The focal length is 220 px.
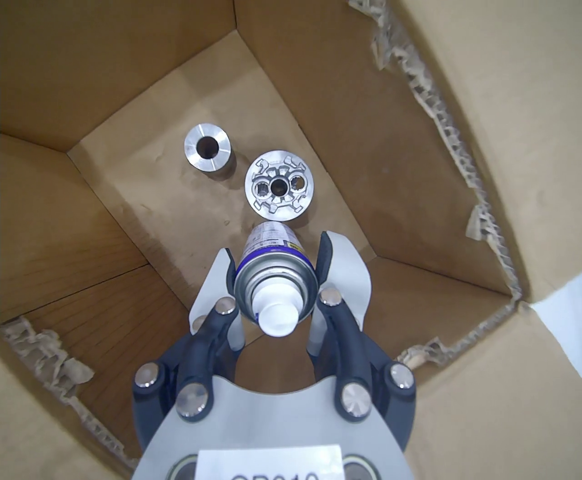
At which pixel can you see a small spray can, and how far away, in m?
(275, 262), 0.102 m

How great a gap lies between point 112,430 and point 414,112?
228 mm

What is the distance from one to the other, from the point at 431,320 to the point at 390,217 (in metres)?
0.08

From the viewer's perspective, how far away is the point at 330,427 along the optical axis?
5.3 cm

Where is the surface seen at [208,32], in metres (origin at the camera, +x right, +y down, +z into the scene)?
(-0.071, -0.201, 0.197)

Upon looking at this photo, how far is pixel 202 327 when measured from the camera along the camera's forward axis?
8.1 centimetres

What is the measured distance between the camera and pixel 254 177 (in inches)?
7.34

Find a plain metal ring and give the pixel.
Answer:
[208,147]

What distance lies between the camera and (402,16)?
0.08m

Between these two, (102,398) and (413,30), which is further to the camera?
(102,398)

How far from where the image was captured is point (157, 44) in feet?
0.59

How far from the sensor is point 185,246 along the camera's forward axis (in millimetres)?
242

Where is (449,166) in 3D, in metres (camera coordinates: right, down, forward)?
(0.081, -0.036, 0.103)

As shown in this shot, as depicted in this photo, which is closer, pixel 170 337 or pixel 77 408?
pixel 77 408

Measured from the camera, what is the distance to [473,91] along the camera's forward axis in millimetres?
86

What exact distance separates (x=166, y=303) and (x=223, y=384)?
196mm

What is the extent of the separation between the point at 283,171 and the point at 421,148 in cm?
10.6

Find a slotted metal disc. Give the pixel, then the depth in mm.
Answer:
(279,185), 191 mm

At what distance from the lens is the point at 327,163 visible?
0.23 m

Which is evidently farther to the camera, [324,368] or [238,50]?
[238,50]
